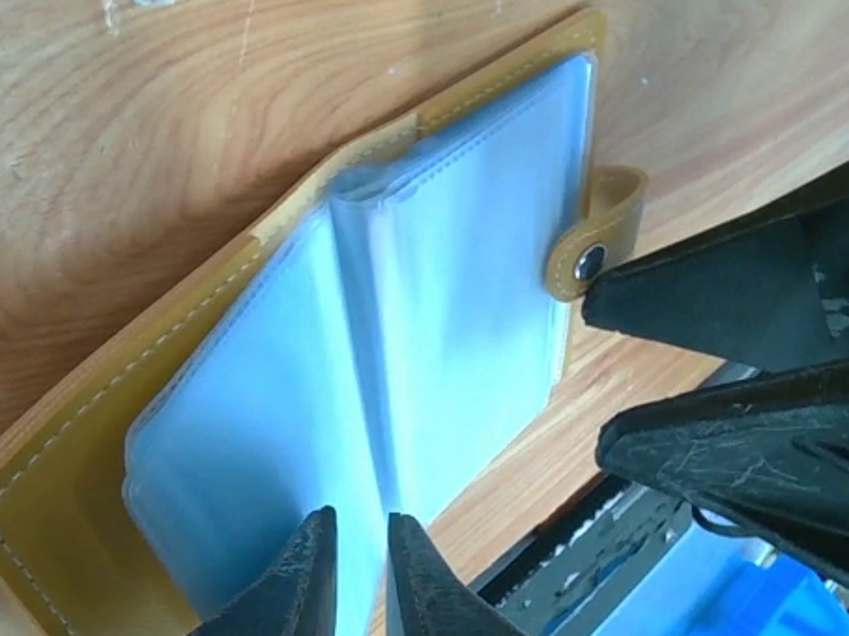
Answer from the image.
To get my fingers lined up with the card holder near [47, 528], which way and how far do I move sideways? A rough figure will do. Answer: Left by 5 centimetres.
